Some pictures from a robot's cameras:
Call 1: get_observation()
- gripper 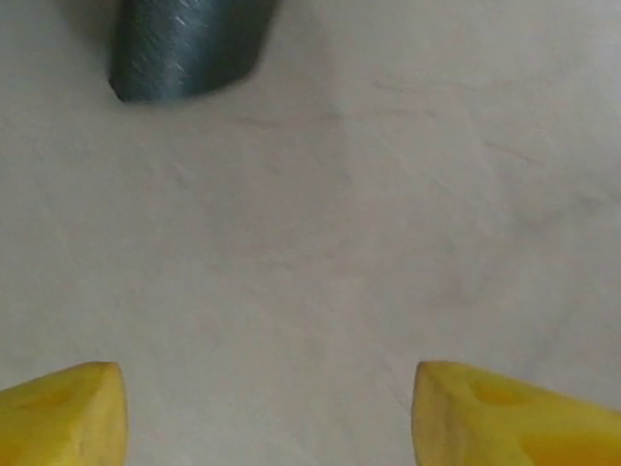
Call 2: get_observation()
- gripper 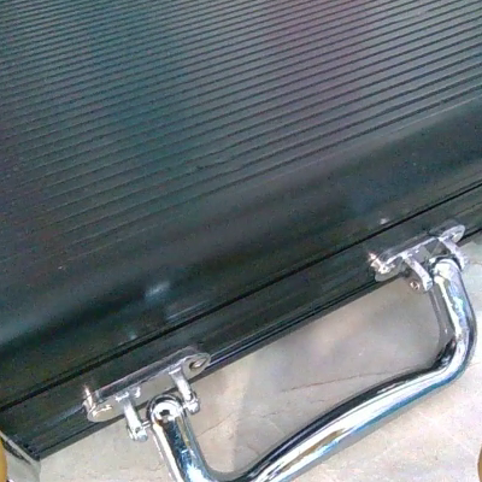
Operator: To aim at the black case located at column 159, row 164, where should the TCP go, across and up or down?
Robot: 0.022 meters to the left / 0.042 meters up
